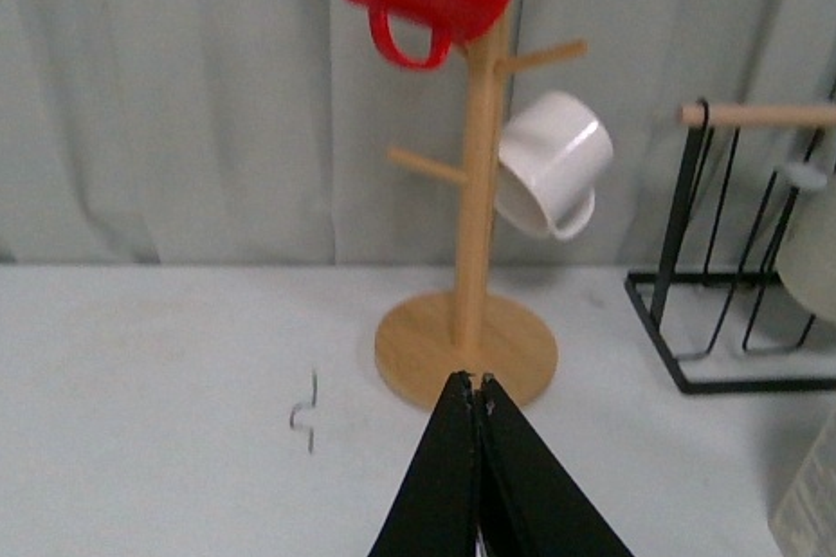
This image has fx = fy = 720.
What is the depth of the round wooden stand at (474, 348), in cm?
50.6
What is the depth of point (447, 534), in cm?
6.9
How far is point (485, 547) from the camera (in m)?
0.084
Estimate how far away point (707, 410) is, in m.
0.471
